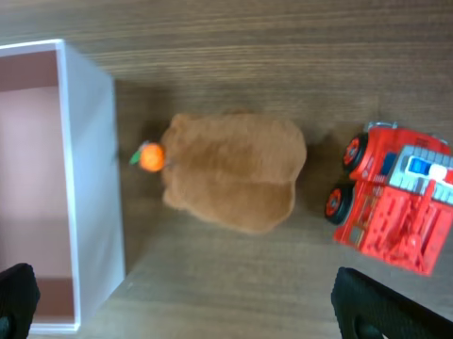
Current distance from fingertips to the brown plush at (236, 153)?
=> The distance separating the brown plush at (236, 153) from the fingertips is 4.4 in.
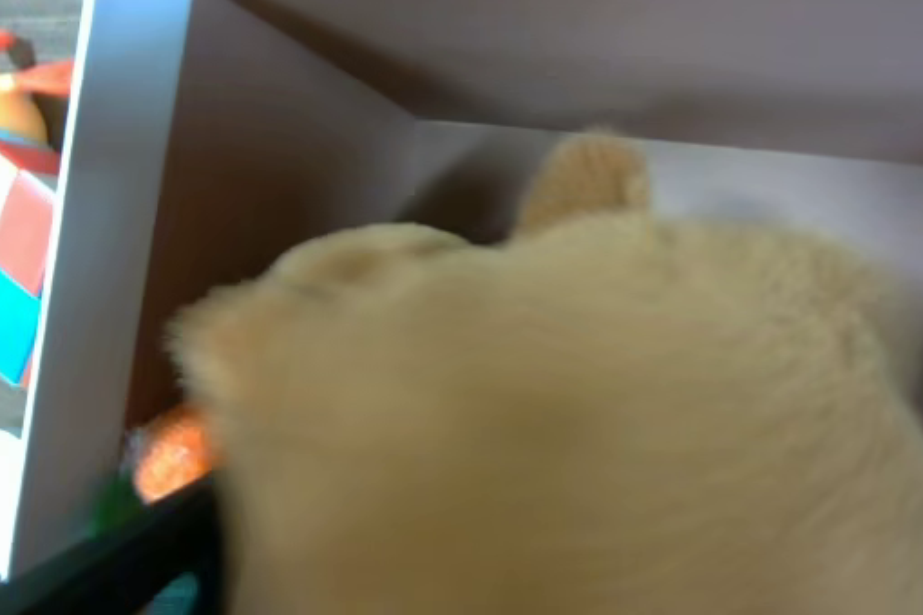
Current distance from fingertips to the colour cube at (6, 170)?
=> The distance separating the colour cube at (6, 170) from the fingertips is 6.1 in.
